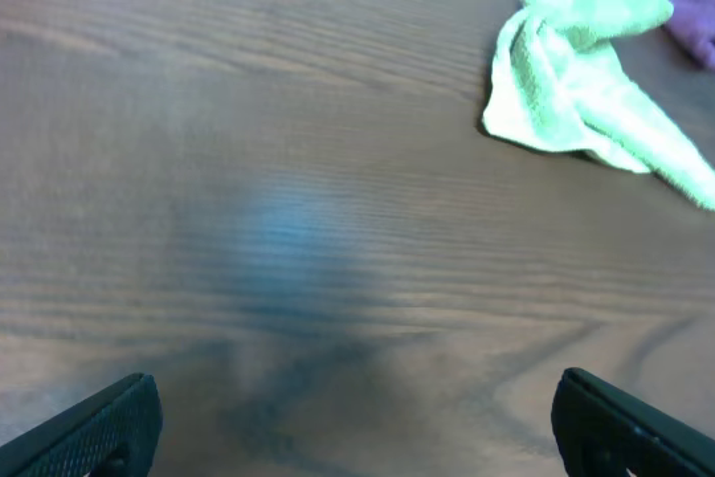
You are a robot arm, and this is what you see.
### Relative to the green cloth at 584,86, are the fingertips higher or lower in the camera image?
lower

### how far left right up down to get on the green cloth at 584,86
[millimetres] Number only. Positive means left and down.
[-204, -28]

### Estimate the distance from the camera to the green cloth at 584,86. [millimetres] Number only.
370

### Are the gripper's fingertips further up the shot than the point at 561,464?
yes

